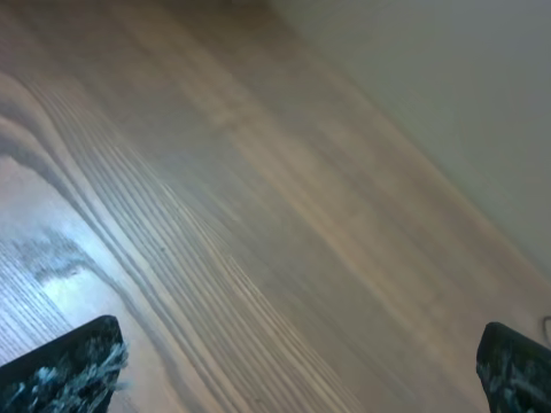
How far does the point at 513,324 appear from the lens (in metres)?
0.552

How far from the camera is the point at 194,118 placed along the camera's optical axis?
1.642 ft

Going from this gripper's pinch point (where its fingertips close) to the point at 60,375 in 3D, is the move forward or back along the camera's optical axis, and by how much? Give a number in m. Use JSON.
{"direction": "back", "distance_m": 0.020}

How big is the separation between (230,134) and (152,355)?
29.8 cm

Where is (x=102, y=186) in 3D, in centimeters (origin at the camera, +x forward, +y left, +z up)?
(38.7, 17.2, 2.0)

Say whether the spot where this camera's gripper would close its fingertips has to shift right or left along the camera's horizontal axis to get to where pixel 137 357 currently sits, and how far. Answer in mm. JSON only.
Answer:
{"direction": "left", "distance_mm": 119}

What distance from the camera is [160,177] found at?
42.4 cm

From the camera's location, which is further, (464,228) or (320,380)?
(464,228)

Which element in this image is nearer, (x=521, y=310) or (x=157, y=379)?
(x=157, y=379)

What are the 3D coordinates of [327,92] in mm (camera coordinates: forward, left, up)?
(701, -100, 217)

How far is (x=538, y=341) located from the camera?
1.822 ft

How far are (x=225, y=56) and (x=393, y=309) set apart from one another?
0.467 meters

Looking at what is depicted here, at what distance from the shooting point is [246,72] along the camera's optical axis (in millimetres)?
616

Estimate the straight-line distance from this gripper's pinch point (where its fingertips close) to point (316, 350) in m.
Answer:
0.314

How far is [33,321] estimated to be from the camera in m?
0.298

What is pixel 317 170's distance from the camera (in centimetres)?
55.4

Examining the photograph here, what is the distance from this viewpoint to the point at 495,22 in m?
0.578

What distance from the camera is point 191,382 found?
1.045ft

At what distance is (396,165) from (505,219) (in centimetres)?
25.4

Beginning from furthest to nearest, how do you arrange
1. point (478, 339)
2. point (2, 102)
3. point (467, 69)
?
point (467, 69)
point (478, 339)
point (2, 102)

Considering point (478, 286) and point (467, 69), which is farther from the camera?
point (467, 69)

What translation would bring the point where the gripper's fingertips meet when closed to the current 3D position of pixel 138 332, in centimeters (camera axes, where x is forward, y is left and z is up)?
(22.9, 12.2, -7.2)

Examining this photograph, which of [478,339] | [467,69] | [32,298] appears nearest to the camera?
[32,298]

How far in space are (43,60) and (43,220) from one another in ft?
0.711

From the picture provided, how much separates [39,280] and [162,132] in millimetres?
217

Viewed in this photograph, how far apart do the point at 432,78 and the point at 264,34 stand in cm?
32.9

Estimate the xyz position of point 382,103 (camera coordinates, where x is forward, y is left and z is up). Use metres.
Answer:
(0.753, -0.222, 0.212)
